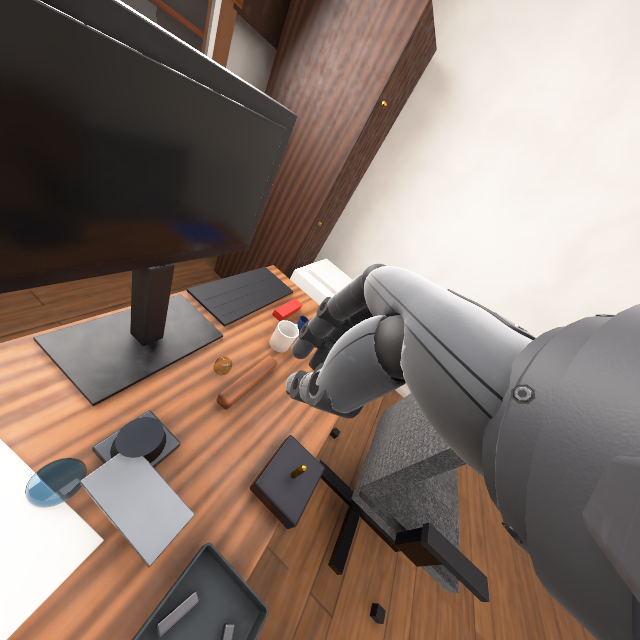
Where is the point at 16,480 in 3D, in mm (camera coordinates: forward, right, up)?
(398, -516, -273)

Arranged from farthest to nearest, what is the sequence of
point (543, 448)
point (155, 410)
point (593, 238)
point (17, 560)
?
point (593, 238)
point (155, 410)
point (17, 560)
point (543, 448)

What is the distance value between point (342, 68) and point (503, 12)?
851 millimetres

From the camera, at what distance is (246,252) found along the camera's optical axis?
74.40 inches

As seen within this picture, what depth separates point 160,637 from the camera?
35.7 cm

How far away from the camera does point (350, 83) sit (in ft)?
3.86

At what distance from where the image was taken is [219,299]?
0.89 m

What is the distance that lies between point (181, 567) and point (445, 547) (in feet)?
2.54

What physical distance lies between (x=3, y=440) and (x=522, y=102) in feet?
7.55

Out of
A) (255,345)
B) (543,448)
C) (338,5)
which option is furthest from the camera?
(338,5)

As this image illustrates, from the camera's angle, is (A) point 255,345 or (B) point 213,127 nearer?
(B) point 213,127

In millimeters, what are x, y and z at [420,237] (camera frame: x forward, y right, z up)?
(1699, 728, 598)

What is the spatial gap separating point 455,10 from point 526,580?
11.421 ft

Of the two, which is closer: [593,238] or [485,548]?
[593,238]

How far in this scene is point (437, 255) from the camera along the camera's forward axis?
169.2 cm

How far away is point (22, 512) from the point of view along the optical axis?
38.0 cm

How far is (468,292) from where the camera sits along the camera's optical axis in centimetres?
168.8

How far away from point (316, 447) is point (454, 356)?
0.74m

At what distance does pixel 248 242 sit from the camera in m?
0.70

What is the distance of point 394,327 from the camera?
8.5 cm

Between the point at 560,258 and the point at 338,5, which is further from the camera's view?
the point at 560,258

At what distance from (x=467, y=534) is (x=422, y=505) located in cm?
112.6

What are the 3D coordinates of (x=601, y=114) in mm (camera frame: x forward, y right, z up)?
(1148, 1378, 1006)
